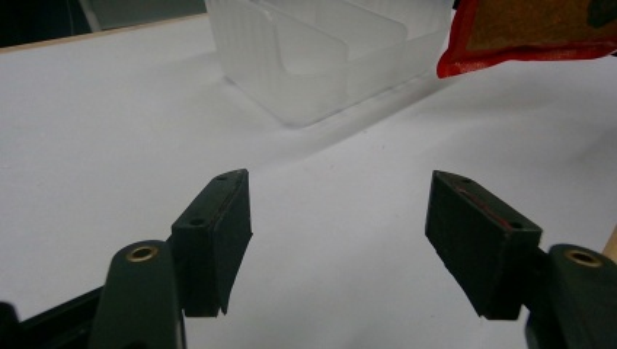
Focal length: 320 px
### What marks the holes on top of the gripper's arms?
The holes near the bottom corners are ringed with brass-coloured metal.

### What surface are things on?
They are on a plain white tabletop.

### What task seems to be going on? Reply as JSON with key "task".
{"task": "unclear, but possibly moving a packet into or out of a clear plastic container"}

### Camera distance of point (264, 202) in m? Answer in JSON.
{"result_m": 0.208}

